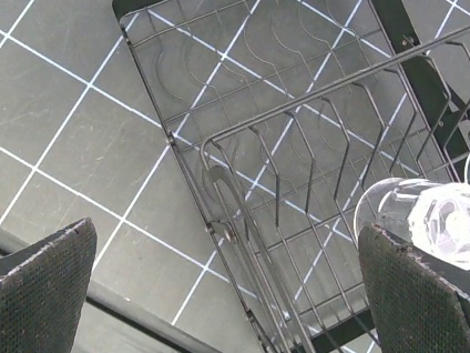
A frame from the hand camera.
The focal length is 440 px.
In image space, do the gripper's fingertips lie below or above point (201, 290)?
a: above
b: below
a
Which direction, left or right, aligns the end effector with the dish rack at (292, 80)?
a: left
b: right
b
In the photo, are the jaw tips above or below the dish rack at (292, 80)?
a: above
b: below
b
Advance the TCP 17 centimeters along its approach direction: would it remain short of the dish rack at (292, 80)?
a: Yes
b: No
a
